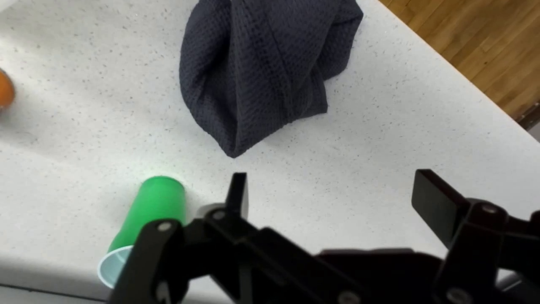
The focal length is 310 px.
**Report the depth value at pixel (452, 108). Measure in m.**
0.379 metres.

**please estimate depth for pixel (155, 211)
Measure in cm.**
32.9 centimetres.

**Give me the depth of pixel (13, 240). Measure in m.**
0.436 metres.

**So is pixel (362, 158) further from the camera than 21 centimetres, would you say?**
Yep.

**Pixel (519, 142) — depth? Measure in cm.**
42.5 centimetres.

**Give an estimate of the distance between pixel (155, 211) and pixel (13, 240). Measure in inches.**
10.6 inches.

